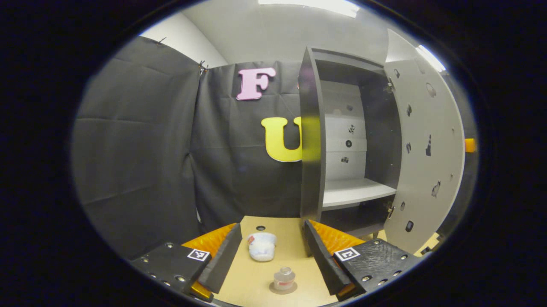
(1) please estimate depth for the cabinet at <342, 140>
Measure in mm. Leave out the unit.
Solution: 657
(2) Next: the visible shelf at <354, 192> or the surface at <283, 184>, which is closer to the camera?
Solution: visible shelf at <354, 192>
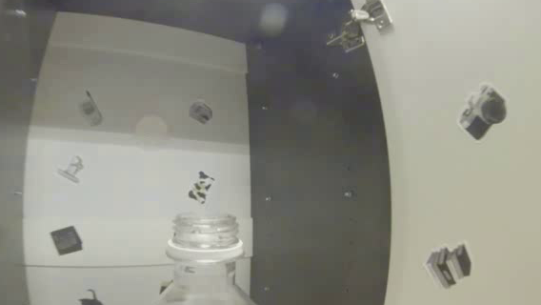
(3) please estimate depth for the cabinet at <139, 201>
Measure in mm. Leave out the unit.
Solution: 407
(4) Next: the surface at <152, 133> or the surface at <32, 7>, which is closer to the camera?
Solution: surface at <32, 7>
